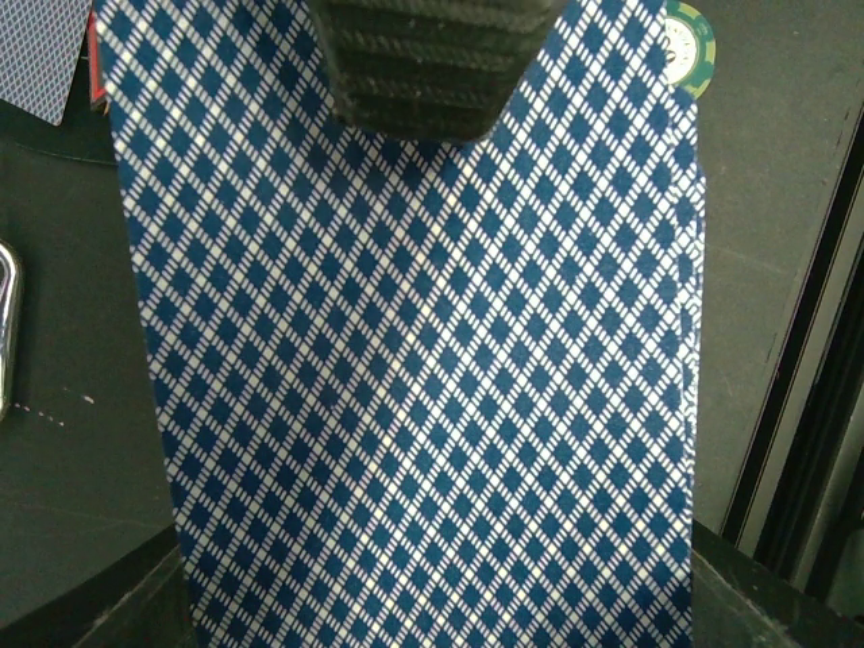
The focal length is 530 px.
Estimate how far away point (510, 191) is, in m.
0.060
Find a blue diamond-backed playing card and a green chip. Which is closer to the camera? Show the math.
Blue diamond-backed playing card: pixel (424, 350), depth ≈ 6.3 cm
Green chip: pixel (691, 46), depth ≈ 20.3 cm
Comparison: 6.3 < 20.3
Closer to the camera: blue diamond-backed playing card
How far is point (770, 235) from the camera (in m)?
0.228
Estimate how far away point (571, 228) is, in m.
0.060
